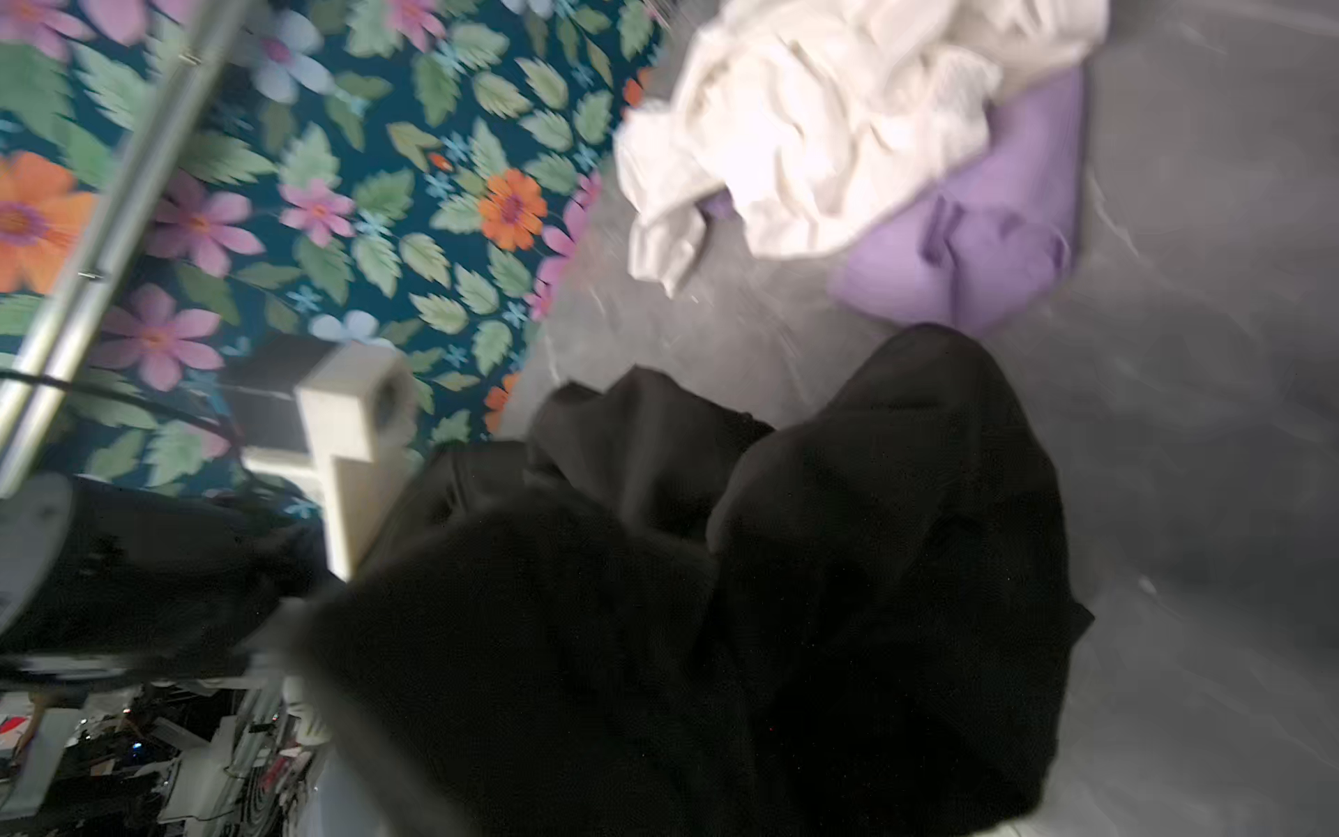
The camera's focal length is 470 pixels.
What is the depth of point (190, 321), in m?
0.51
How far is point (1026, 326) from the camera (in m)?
0.25
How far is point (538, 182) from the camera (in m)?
0.69
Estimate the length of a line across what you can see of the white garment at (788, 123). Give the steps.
True size ≈ 42.0 cm
Opposite edges: (618, 170), (1100, 39)
Apparent size = √((1100 - 618)² + (170 - 39)²) = 499 px
